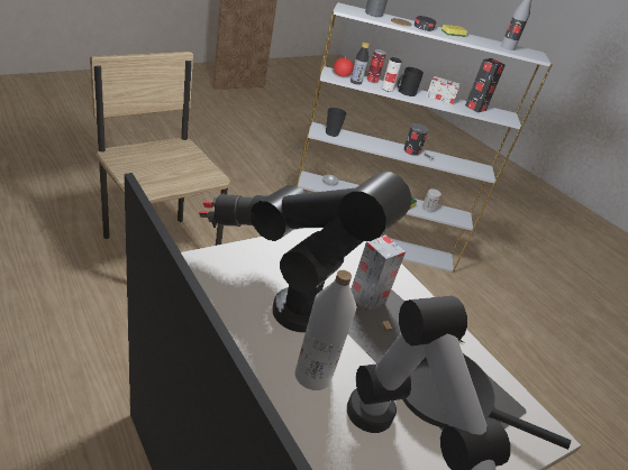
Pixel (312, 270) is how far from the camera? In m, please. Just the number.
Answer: 1.24
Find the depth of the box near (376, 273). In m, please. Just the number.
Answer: 1.40
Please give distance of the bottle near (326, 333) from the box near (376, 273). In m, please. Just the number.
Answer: 0.33
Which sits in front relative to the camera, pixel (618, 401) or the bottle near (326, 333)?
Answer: bottle near (326, 333)
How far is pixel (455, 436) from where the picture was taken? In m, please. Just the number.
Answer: 0.93
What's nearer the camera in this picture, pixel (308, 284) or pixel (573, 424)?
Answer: pixel (308, 284)
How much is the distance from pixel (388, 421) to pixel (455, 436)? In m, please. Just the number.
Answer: 0.25
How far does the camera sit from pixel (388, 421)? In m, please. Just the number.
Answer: 1.15
